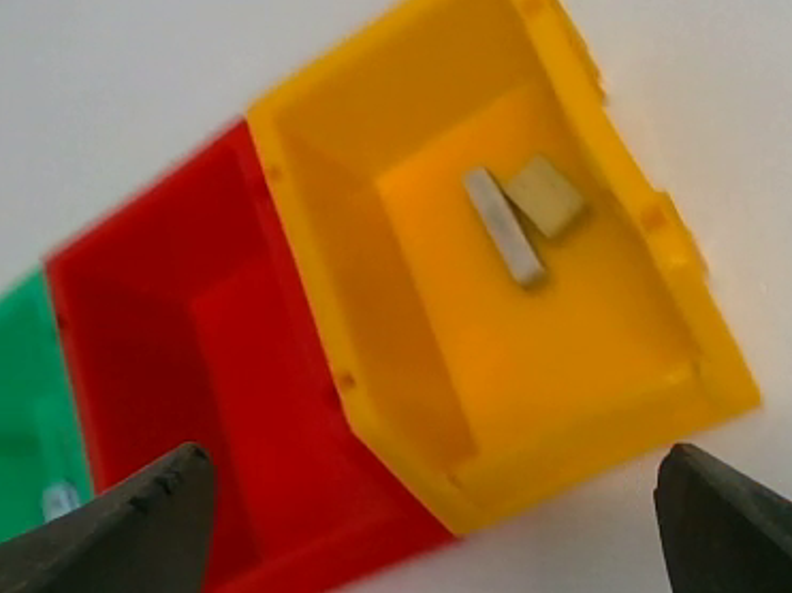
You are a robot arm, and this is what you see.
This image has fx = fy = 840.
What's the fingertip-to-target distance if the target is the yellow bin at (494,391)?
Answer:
20.3 cm.
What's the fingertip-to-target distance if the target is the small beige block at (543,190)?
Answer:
21.3 cm.
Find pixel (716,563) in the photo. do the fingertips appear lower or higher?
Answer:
Higher.
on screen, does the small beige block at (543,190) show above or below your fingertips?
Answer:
Above.
